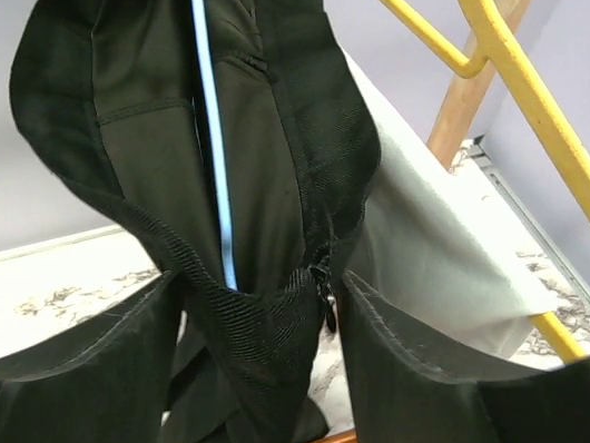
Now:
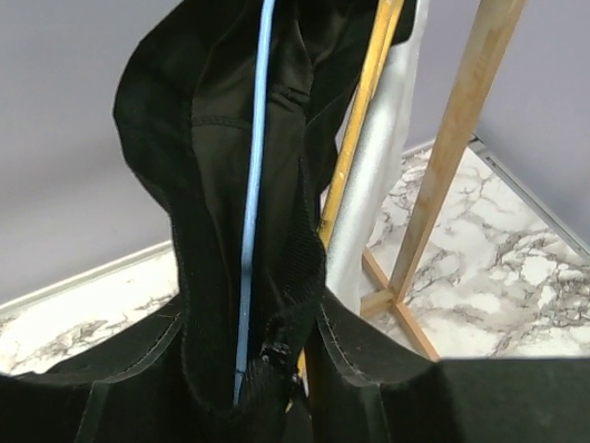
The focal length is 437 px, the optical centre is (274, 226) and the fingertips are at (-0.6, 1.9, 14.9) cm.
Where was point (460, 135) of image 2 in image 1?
[451, 139]
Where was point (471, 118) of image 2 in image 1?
[463, 121]
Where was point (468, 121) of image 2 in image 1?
[460, 125]
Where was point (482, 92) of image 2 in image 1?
[478, 95]
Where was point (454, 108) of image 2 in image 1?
[448, 109]
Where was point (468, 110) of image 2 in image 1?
[461, 112]
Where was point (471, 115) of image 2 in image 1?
[464, 117]
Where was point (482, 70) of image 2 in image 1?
[477, 72]
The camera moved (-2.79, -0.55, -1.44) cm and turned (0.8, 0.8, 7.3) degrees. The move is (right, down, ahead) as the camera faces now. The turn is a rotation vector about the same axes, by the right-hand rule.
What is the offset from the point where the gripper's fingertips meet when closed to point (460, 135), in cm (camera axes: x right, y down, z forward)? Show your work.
Same point in image 1: (451, 139)
Lens distortion: small
Corrected for the turn = (451, 139) rotated by (-0.8, -0.8, -7.3) degrees = (431, 125)
Parallax in x = 431 − 460 = -29 px
Pixels from centre = 431 − 274 = 157 px
Depth = (focal length × move right − pixels from centre × move ahead) ÷ parallax = (437 × (-2.79) − 157 × (-1.44)) ÷ (-29) = (-1219.23 − (-226.08)) ÷ (-29) = -993.15 ÷ (-29) = 34.2 cm
Right of the camera = (x − centre x) × depth ÷ focal length = (460 − 274) × 34.2 ÷ 437 = 14.6 cm
Down from the camera = (y − centre y) × depth ÷ focal length = (135 − 226) × 34.2 ÷ 437 = -7.1 cm
From the fingertips = (right, down, depth) − fingertips = (14.6, -7.1, 34.2) − (-0.6, 1.9, 14.9) = (15.2, -9.0, 19.3) cm
If I closed now, would that point be between the fingertips? no
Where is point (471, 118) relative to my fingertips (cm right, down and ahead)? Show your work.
Same point in image 1: (463, 121)
Lens distortion: small
Corrected for the turn = (463, 121) rotated by (-0.8, -0.8, -7.3) degrees = (441, 105)
Parallax in x = 441 − 471 = -30 px
Pixels from centre = 441 − 274 = 167 px
Depth = (focal length × move right − pixels from centre × move ahead) ÷ parallax = (437 × (-2.79) − 167 × (-1.44)) ÷ (-30) = (-1219.23 − (-240.48)) ÷ (-30) = -978.75 ÷ (-30) = 32.6 cm
Right of the camera ≈ 14.9 cm
Down from the camera ≈ -8.2 cm
From the fingertips = (right, down, depth) − fingertips = (14.9, -8.2, 32.6) − (-0.6, 1.9, 14.9) = (15.5, -10.1, 17.7) cm
If I closed now, would that point be between the fingertips? no
